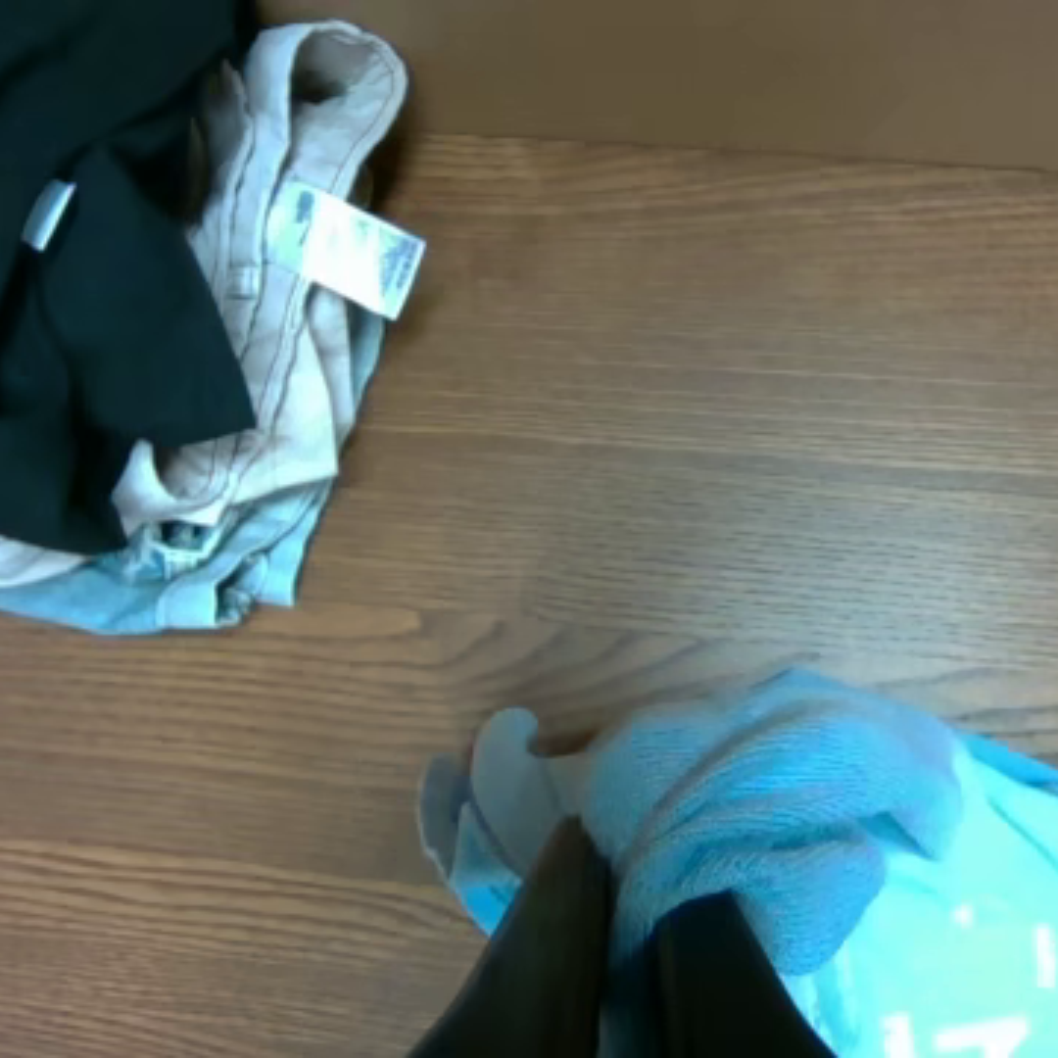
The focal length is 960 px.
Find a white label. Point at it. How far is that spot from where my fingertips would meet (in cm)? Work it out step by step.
Where the fingertips would meet: at (625, 868), depth: about 9.5 cm
White label: at (348, 251), depth: about 41.0 cm
Ahead = object depth - fingertip depth = 41.0 - 9.5 = 31.5 cm
Right of the fingertips: about -12.2 cm
Down from the fingertips: about -15.4 cm
Distance = sqrt(ahead^2 + right^2 + down^2) = sqrt(31.5^2 + (-12.2)^2 + (-15.4)^2) = 37.1 cm
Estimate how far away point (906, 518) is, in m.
0.45
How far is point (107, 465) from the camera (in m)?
0.36
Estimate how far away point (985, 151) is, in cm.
47.0
